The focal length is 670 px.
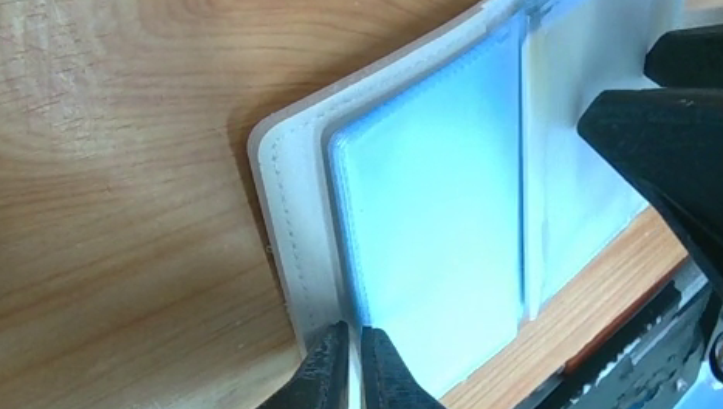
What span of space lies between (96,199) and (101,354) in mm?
28

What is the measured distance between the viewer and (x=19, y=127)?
0.294 ft

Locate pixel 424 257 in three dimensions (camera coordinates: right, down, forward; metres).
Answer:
(0.015, 0.013, 0.155)

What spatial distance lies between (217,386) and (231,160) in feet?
0.157

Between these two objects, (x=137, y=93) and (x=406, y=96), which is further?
(x=406, y=96)

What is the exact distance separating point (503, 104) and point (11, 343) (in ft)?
0.369

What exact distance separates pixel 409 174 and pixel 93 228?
65 mm

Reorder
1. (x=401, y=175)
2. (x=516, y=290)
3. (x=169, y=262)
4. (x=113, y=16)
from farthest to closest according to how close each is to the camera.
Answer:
1. (x=516, y=290)
2. (x=401, y=175)
3. (x=169, y=262)
4. (x=113, y=16)

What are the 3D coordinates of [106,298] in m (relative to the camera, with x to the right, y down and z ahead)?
(-0.042, 0.015, 0.108)

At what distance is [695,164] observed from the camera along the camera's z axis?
149mm

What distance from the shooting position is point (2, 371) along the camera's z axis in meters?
0.099

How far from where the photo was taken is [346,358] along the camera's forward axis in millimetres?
126

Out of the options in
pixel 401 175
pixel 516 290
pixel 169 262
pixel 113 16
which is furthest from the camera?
pixel 516 290

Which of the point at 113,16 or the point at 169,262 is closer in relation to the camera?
the point at 113,16

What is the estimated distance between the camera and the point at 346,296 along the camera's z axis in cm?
14.2

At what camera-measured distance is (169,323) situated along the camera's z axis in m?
0.119

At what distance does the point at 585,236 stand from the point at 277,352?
118 millimetres

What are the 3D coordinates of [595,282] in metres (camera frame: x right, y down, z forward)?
(0.091, 0.031, 0.260)

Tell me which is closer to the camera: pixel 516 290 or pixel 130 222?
pixel 130 222

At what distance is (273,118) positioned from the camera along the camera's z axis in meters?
0.117

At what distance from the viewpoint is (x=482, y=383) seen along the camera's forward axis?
22.0 cm

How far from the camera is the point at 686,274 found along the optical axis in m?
0.357
